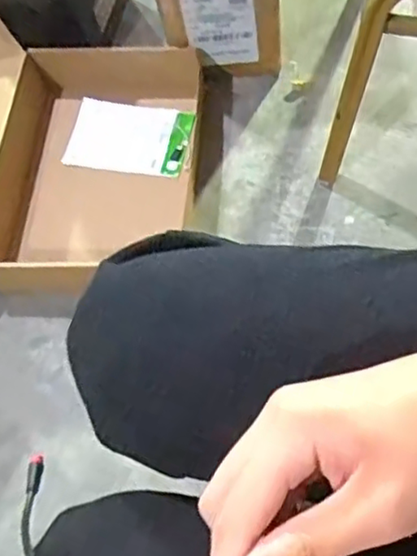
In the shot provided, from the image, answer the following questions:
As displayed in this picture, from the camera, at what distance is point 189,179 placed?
978 mm

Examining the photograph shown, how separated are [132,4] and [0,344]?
62.0 cm

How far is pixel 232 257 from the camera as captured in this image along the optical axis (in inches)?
14.02

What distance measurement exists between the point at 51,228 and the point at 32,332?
16.6cm

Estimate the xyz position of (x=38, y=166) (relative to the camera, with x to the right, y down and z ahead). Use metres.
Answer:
(-0.251, -0.172, 1.023)

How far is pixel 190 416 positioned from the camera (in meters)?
0.34

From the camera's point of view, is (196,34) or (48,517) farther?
(196,34)

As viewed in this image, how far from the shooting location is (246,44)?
98.9 centimetres

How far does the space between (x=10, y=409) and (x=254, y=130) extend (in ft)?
1.74

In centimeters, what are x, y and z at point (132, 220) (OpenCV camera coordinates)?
(-10.8, -8.7, 98.7)

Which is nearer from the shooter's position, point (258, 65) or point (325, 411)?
point (325, 411)

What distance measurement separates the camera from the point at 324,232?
0.95m

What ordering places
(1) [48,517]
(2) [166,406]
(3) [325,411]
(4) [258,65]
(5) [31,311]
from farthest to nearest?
1. (4) [258,65]
2. (5) [31,311]
3. (1) [48,517]
4. (2) [166,406]
5. (3) [325,411]

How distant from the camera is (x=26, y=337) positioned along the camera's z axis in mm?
896

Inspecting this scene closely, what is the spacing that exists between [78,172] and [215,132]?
0.698ft

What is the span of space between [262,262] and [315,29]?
2.905 feet

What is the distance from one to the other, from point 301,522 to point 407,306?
0.443 feet

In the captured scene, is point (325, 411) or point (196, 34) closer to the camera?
point (325, 411)

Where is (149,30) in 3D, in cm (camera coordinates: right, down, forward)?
(-9.9, -43.3, 113.7)

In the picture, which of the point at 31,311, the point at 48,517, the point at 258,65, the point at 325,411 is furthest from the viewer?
the point at 258,65

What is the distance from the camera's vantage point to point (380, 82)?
1023 millimetres

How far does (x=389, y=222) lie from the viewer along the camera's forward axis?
925mm

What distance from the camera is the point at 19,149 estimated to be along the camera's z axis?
1.01m
